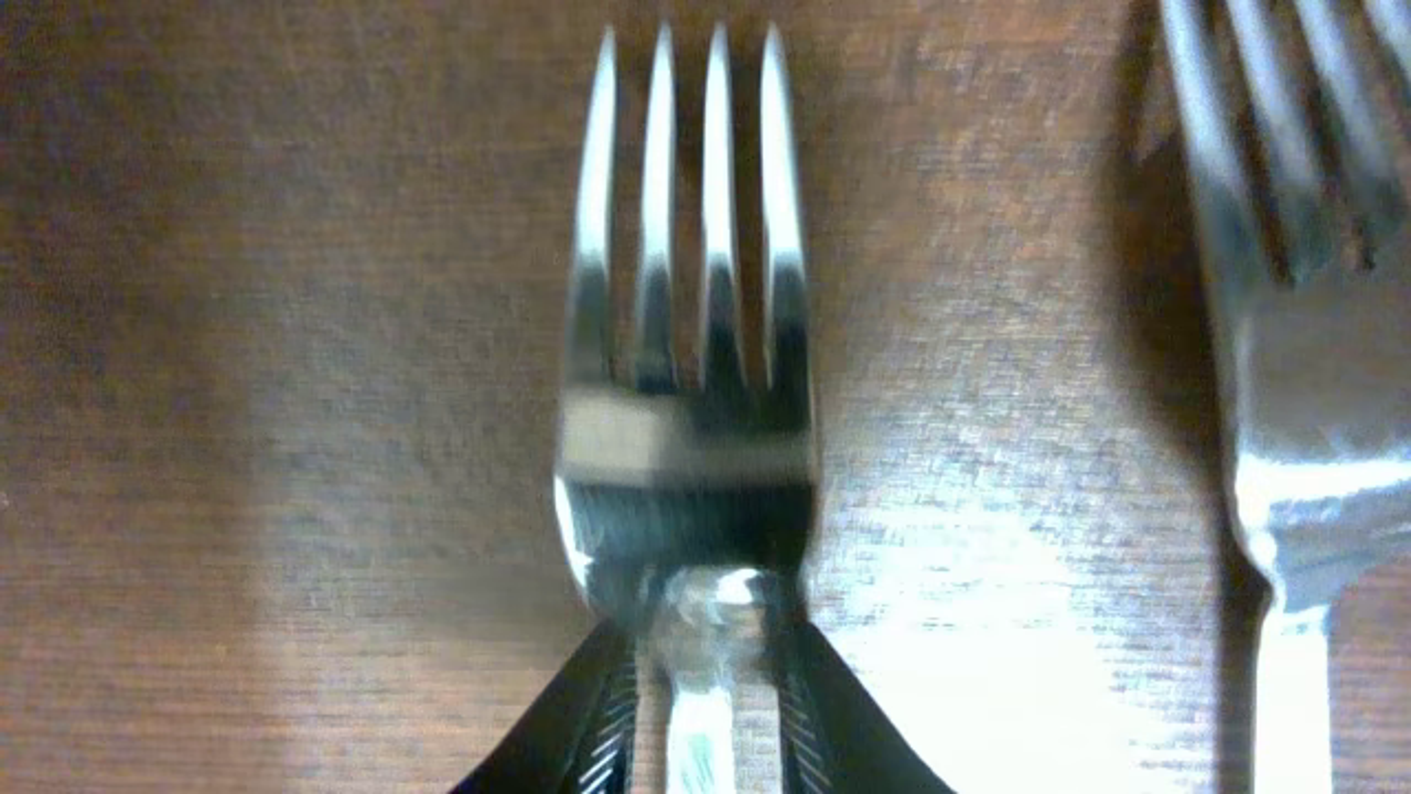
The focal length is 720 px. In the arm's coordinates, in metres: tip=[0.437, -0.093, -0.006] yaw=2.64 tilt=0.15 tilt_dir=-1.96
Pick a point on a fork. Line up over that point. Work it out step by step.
Fork: at (1310, 329)
Spot straight below the gripper: (697, 656)
Offset right in the image ≈ 0.056 m
Offset up in the image ≈ 0.048 m
Image right, in the arm's axes = (cos(yaw), sin(yaw)) = (cos(2.64), sin(2.64)) = (-0.877, 0.481)
Image up, in the arm's axes = (-sin(yaw), cos(yaw)) = (-0.481, -0.877)
Move = offset right · image right + offset up · image up = 0.056 · (-0.877, 0.481) + 0.048 · (-0.481, -0.877) = (-0.072, -0.015) m
Goal = tip + move = (0.437, -0.093) + (-0.072, -0.015) = (0.365, -0.108) m
Distance to move = √((-0.072)² + (-0.015)²) = 0.074 m
Lined up already (within 0.02 m)? 0.074 ≥ 0.02, so no
